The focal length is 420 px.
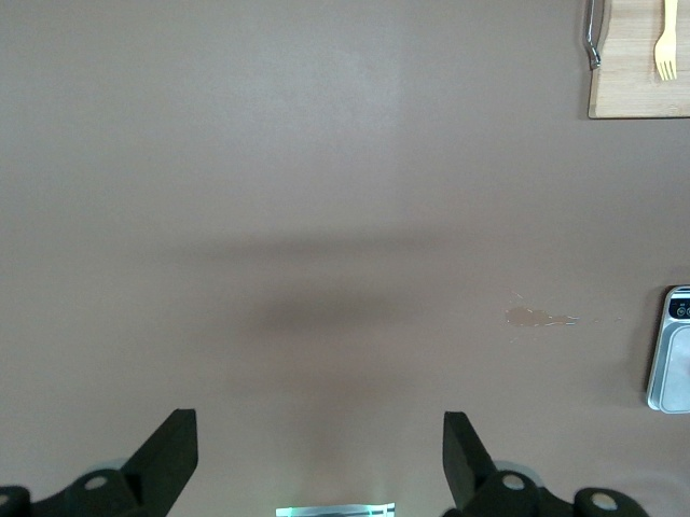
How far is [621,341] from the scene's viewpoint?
633 mm

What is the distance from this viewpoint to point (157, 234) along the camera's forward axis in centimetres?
55.1

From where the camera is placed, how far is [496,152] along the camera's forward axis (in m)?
0.548

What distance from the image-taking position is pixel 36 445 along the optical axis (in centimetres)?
62.3

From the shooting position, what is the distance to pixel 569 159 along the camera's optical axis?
55.5 cm

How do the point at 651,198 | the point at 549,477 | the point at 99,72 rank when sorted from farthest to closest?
the point at 549,477, the point at 651,198, the point at 99,72

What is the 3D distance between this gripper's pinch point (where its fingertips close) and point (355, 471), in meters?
0.574

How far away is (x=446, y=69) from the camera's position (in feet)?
1.695

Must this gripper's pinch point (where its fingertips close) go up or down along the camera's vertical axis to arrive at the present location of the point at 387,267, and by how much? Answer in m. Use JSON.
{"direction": "up", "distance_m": 0.056}

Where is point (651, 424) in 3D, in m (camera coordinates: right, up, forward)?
(0.496, -0.265, 0.677)

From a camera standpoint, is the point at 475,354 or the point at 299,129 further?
the point at 475,354

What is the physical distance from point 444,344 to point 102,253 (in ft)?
1.614

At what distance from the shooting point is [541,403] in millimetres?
654

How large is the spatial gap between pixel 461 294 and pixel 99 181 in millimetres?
507

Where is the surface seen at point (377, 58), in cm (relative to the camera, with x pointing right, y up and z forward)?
(3.6, 25.0, 50.9)

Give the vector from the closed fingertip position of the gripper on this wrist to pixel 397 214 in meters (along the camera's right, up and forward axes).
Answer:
(0.076, 0.127, 0.398)

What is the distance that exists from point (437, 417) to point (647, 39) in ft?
1.918

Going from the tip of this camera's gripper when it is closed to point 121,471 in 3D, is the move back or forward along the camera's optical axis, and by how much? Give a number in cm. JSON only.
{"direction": "back", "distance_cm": 4.9}

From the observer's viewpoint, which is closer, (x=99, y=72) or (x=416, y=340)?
(x=99, y=72)

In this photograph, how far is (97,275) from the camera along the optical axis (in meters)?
0.561

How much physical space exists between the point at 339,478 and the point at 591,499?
0.648 metres

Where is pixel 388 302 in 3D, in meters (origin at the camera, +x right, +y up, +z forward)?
(0.057, -0.055, 0.595)

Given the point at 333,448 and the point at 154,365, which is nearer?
the point at 154,365

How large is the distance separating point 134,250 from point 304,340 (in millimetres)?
262

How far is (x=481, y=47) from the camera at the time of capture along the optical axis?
512mm

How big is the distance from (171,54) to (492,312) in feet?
1.776

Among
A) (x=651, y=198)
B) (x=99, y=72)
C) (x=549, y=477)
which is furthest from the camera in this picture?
(x=549, y=477)
